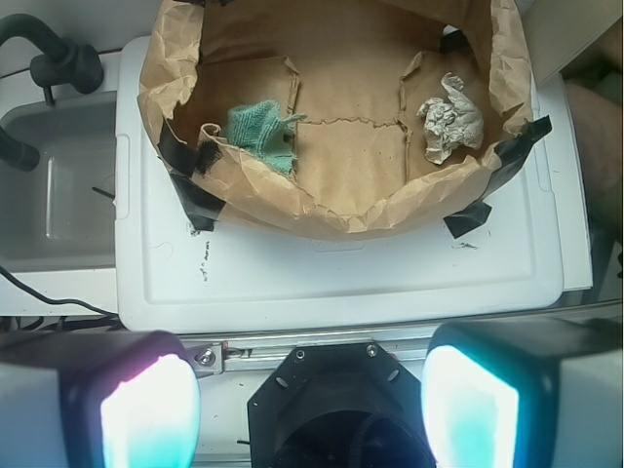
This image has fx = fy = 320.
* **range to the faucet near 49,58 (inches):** 11.1
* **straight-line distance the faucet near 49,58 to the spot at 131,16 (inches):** 3.5
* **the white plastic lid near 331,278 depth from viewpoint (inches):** 11.4
